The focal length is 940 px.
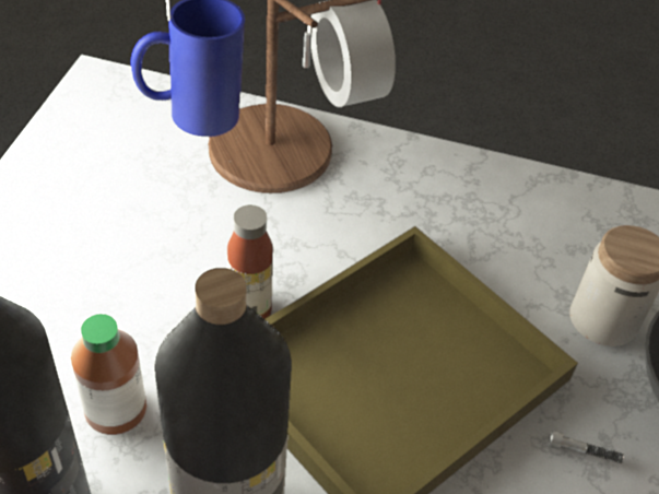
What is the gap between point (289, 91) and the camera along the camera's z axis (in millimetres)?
2418

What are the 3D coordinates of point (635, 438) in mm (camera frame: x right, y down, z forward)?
(274, 172, 856)

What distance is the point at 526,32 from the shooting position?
8.684 ft

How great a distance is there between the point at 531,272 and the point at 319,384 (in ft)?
0.86

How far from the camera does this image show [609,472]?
0.83 metres

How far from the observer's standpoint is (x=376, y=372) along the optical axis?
2.891ft

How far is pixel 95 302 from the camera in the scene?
91.7cm

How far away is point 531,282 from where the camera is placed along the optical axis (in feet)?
3.18

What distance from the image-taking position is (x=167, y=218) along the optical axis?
3.270ft

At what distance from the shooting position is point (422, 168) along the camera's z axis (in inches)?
42.15

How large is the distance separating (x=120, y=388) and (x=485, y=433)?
31.3 cm

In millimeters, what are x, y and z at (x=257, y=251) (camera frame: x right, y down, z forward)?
(-64, 4, 836)

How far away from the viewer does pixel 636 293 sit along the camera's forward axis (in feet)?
2.80

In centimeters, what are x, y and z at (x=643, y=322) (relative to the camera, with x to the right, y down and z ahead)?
(31.0, 7.5, 94.4)
